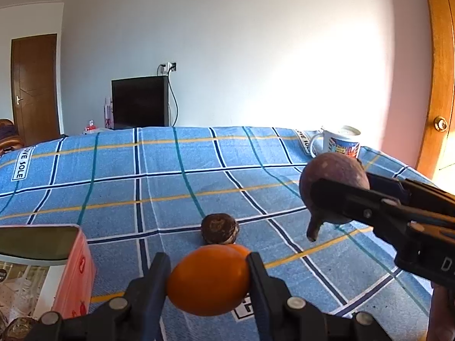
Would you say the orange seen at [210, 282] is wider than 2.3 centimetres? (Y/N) Y
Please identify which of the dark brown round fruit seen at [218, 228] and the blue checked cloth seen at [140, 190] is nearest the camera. Of the dark brown round fruit seen at [218, 228] and the blue checked cloth seen at [140, 190], the shallower in depth is the dark brown round fruit.
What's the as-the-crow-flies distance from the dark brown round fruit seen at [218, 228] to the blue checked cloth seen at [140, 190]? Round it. A string stretched from the dark brown round fruit seen at [218, 228] to the blue checked cloth seen at [140, 190] would measure 16 centimetres.
